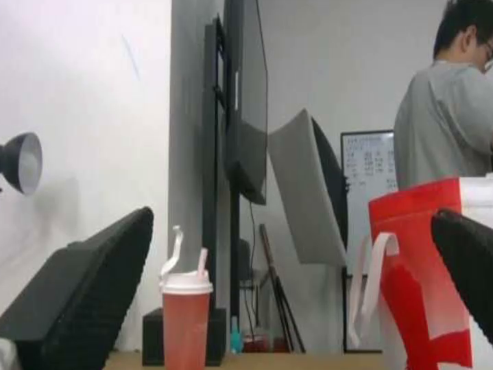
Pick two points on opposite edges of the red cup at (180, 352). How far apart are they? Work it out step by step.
Real size: about 6.5 cm
Edges: (164, 353), (205, 352)
Apparent size = sqrt((205 - 164)^2 + (353 - 352)^2) = 41 px
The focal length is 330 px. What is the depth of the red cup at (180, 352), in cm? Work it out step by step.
Depth = focal length * real size / apparent size = 330 * 6.5 / 41 = 52.3 cm
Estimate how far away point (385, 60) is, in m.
3.169
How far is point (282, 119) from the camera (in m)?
3.263
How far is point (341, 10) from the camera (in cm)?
325.4
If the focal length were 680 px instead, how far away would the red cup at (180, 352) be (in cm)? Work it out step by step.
Depth = focal length * real size / apparent size = 680 * 6.5 / 41 = 107.8 cm
